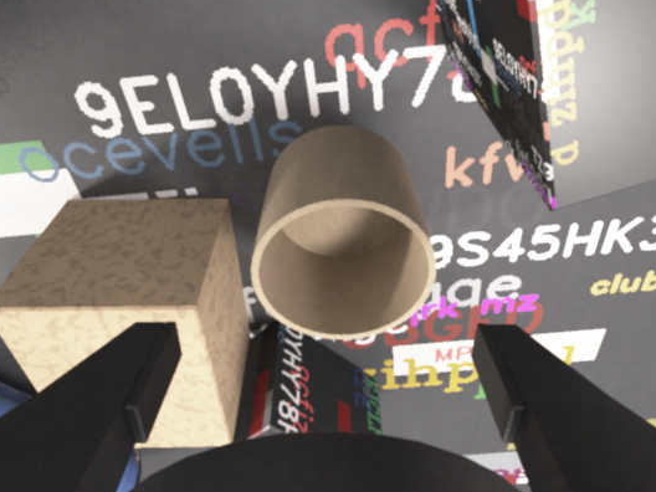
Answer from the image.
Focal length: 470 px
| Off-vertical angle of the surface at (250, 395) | 0° |
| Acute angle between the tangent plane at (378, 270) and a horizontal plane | 89° |
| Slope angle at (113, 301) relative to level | 88° |
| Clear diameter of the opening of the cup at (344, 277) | 0.054 m |
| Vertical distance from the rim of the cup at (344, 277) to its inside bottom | 0.044 m |
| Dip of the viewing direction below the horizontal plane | 53° |
